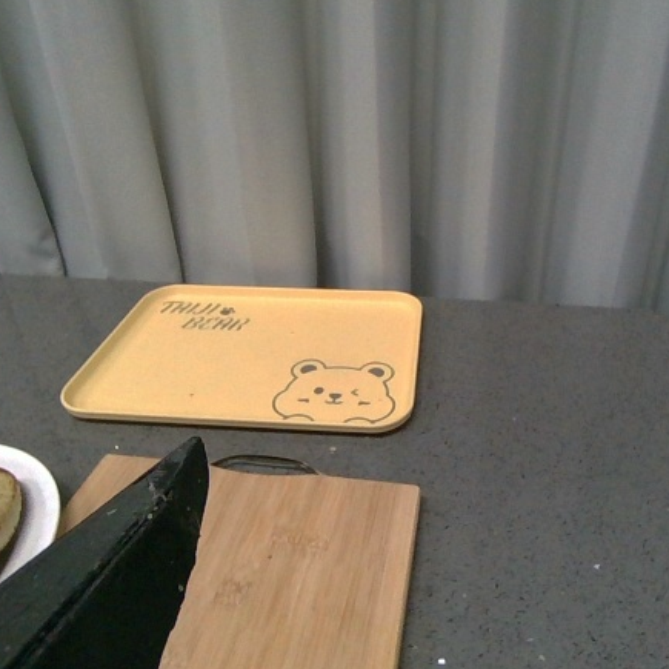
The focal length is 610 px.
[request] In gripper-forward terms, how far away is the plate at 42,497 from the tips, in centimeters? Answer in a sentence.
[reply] The axial distance from the jaws to the plate at 42,497 is 21.7 cm.
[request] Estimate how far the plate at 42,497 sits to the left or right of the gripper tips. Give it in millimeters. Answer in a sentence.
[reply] The left/right gap between the gripper fingers and the plate at 42,497 measures 248 mm left.
